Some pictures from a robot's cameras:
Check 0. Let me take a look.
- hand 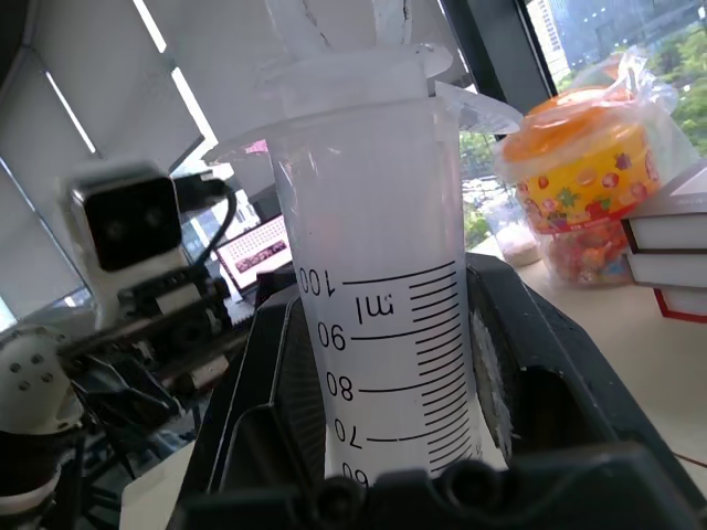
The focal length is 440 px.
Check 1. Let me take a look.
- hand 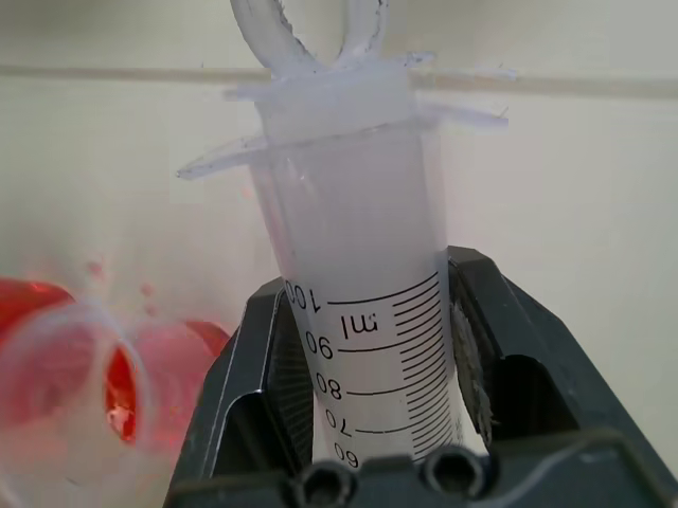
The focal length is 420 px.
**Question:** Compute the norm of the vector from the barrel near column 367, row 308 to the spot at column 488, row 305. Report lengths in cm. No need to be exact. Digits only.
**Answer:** 2

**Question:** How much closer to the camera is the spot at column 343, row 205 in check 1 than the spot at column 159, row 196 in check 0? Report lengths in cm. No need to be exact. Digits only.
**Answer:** 13

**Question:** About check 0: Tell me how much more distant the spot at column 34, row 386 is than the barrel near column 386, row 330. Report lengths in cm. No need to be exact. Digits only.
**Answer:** 17

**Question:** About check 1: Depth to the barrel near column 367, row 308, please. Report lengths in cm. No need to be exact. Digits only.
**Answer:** 7

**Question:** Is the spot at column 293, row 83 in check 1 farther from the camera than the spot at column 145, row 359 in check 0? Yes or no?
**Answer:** no

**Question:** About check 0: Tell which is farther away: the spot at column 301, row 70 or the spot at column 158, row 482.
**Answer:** spot at column 158, row 482

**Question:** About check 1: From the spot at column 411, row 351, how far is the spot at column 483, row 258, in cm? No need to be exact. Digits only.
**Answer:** 2

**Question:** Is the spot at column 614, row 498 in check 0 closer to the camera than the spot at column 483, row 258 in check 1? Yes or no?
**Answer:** yes

